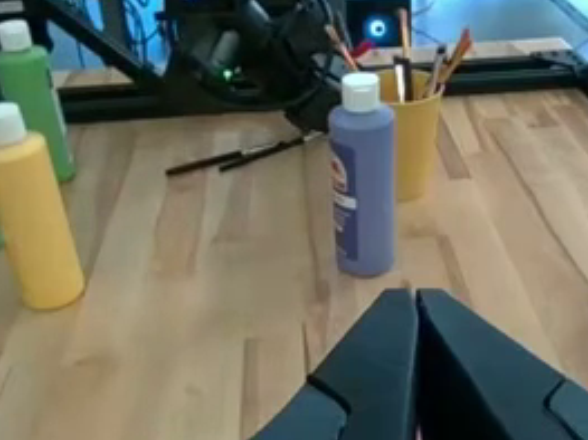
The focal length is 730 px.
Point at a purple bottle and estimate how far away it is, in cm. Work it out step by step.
Location: (358, 121)
Edge pixels: (334, 175), (394, 175)
Size in the image = 394 - 334 = 60 px
Physical size ≈ 4.6 cm
Distance = focal length · physical size / size in the image = 730 · 4.6 / 60 = 56.0 cm
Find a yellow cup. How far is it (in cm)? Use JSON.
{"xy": [419, 115], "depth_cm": 64.1}
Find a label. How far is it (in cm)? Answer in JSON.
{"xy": [345, 175], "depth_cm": 55.2}
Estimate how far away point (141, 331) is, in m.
0.55
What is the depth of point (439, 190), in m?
0.70
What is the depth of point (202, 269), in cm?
60.9
